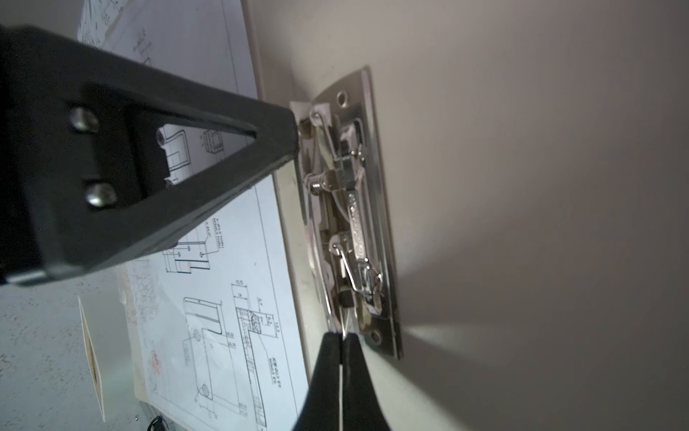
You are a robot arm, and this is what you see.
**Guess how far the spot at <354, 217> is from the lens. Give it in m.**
0.092 metres or so.

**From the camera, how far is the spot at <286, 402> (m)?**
It's roughly 0.139 metres from the lens.

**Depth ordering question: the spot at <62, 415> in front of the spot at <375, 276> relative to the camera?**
Nope.

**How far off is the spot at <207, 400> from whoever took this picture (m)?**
Estimated at 0.195 metres.

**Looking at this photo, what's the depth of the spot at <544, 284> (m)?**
Close to 0.061 metres.

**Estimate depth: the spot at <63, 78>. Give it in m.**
Roughly 0.065 metres from the viewpoint.

